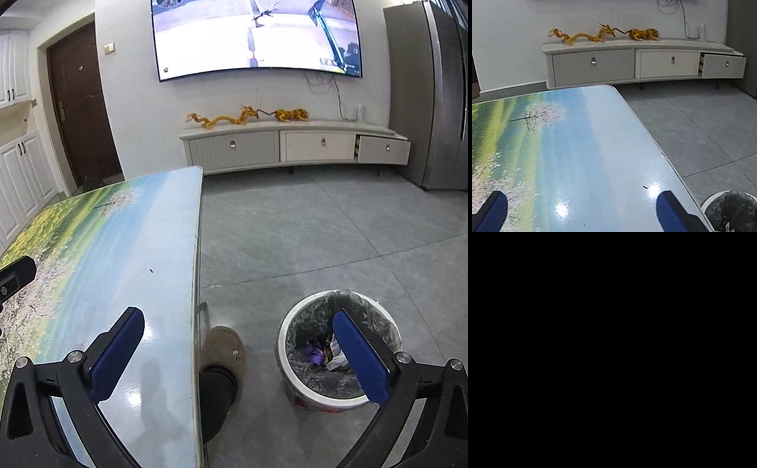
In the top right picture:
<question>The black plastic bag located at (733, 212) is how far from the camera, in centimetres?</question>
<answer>Around 47.5 centimetres</answer>
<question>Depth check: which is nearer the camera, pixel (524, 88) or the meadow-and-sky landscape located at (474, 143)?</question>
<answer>The meadow-and-sky landscape located at (474, 143)</answer>
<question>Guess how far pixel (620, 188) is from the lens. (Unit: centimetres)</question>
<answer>Around 26.6 centimetres</answer>
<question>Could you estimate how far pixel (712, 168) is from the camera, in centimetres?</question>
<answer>Around 95.6 centimetres</answer>
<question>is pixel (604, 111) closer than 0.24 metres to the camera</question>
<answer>No</answer>
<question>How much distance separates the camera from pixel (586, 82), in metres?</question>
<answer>Around 1.490 metres</answer>
